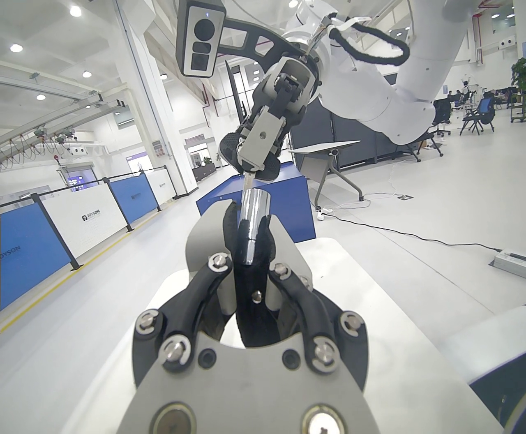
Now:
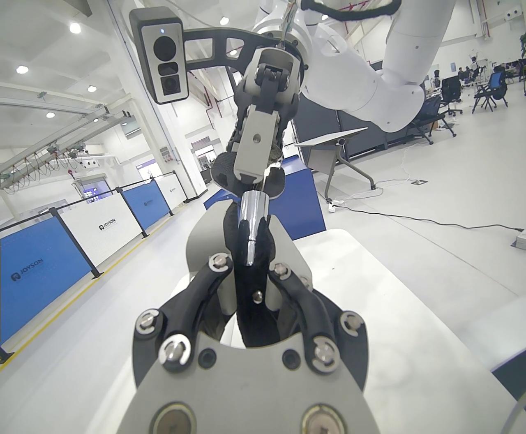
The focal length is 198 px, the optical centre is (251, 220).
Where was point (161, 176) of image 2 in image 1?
[151, 169]
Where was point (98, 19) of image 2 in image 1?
[100, 5]
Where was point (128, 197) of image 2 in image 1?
[114, 188]
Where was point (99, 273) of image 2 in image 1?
[78, 266]
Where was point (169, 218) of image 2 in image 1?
[156, 214]
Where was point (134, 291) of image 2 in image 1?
[114, 286]
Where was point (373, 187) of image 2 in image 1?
[361, 199]
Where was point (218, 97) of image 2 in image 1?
[215, 96]
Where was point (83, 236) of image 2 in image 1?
[64, 225]
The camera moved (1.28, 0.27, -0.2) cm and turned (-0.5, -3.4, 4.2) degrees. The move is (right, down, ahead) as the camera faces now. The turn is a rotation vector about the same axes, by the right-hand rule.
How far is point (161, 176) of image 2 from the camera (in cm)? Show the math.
In image 1: (151, 169)
Lens distortion: small
Without the rotation = (151, 169) rotated by (0.5, 3.4, -4.2) degrees = (162, 175)
Disparity in x = 162 - 161 = 1 px, too small to triangulate
Depth ≈ 583.1 cm
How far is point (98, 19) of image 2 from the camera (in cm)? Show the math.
In image 1: (100, 5)
Lens distortion: too large to triangulate
Depth ≈ 352.0 cm
